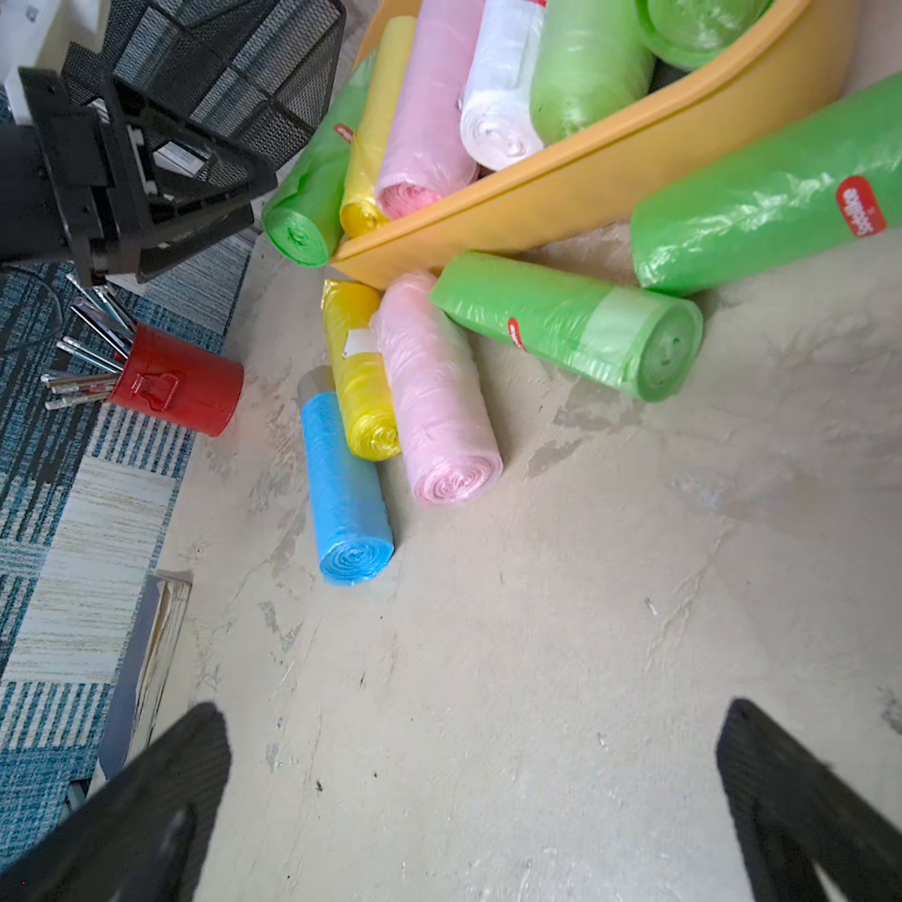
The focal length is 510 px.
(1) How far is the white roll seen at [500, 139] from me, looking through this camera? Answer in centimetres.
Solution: 25.2 centimetres
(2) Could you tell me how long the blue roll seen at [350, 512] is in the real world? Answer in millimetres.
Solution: 130 millimetres
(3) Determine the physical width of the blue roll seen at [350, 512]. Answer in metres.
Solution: 0.044 metres
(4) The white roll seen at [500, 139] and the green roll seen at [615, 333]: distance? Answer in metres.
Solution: 0.118 metres
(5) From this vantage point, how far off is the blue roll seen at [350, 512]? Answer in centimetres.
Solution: 31.4 centimetres
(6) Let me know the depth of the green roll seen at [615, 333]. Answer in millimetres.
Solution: 208 millimetres
